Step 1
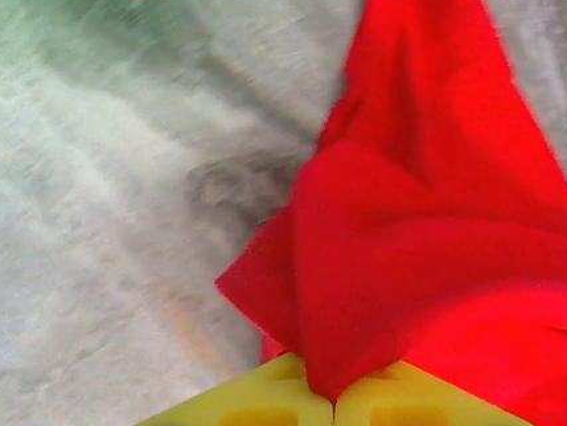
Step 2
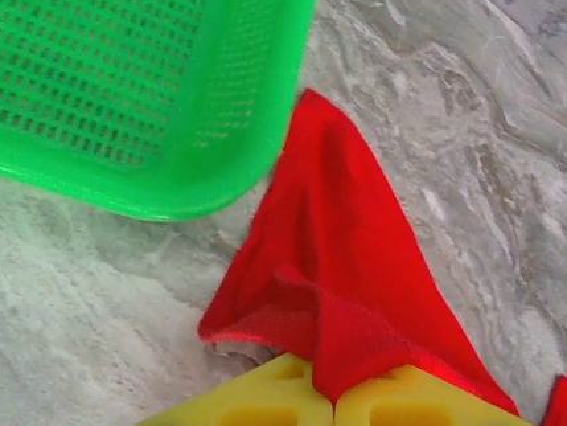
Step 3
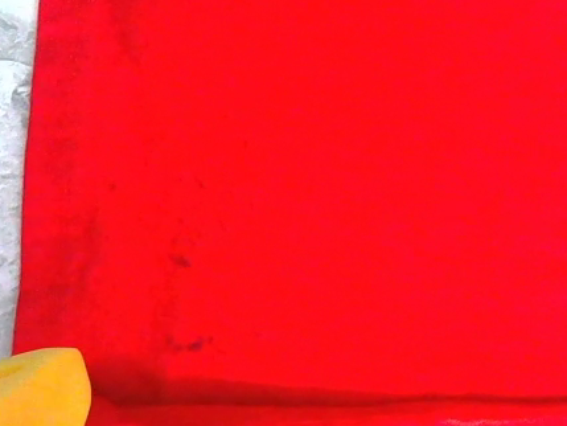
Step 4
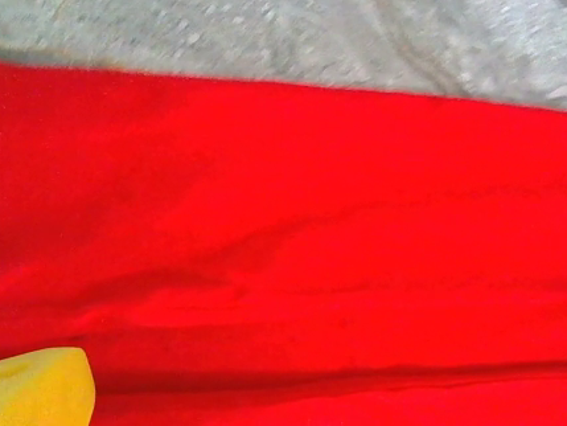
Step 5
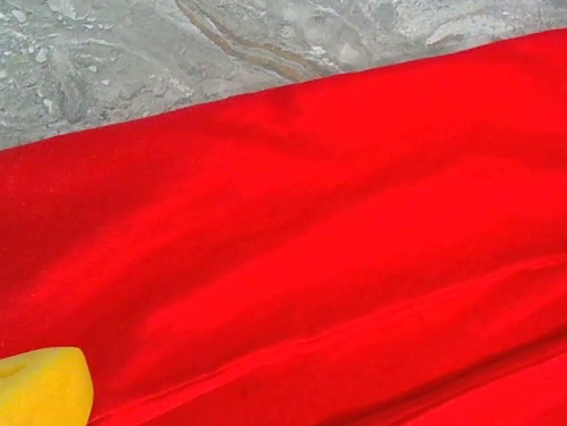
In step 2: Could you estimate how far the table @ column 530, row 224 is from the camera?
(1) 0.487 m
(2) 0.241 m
1
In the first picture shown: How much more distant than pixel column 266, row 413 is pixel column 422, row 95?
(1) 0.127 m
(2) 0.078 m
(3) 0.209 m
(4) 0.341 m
3
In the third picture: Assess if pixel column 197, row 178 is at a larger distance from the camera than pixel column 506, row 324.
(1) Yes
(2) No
2
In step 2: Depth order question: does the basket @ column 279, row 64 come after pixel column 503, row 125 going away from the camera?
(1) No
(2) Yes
1
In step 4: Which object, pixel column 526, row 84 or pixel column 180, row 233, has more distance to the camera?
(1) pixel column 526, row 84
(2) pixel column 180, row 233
1
